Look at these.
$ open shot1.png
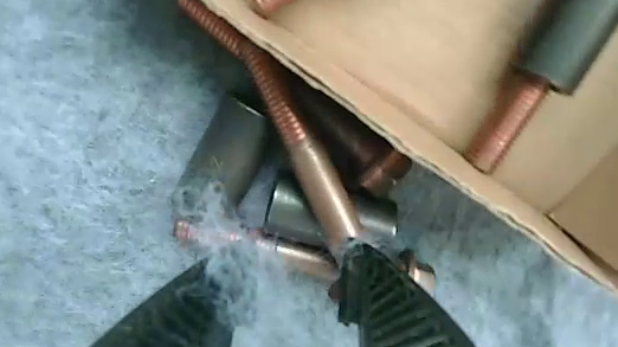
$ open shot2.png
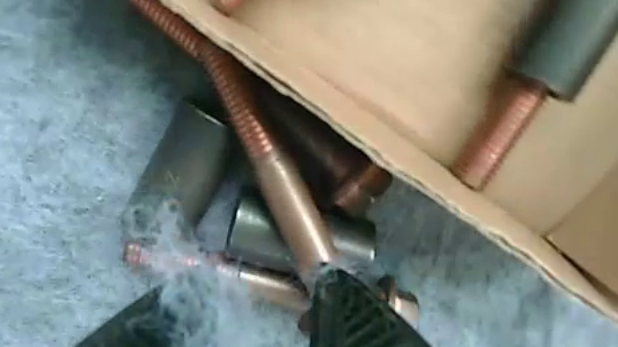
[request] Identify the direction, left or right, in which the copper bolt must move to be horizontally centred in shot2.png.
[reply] left
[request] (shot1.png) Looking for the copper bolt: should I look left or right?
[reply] right
